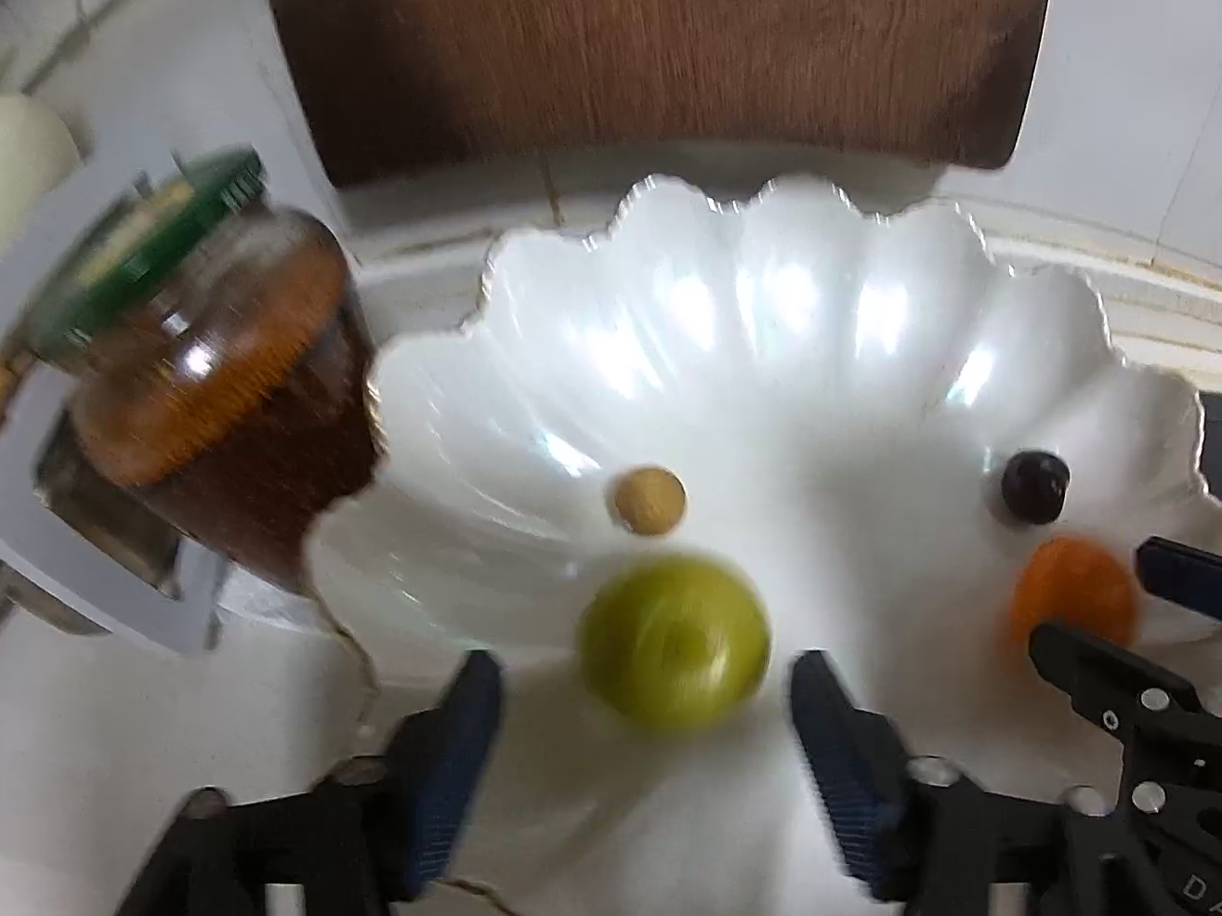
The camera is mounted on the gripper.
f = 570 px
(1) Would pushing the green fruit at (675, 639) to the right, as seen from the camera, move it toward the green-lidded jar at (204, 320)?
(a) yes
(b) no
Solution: (b) no
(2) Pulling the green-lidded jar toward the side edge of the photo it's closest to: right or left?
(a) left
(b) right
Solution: (a) left
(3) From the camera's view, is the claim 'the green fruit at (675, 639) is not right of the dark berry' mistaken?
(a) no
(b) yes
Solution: (a) no
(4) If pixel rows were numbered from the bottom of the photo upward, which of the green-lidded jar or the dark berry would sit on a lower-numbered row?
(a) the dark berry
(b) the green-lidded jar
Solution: (a) the dark berry
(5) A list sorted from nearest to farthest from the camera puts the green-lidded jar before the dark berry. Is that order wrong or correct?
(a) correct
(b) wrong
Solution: (a) correct
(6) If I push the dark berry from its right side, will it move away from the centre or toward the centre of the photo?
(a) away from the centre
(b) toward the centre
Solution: (b) toward the centre
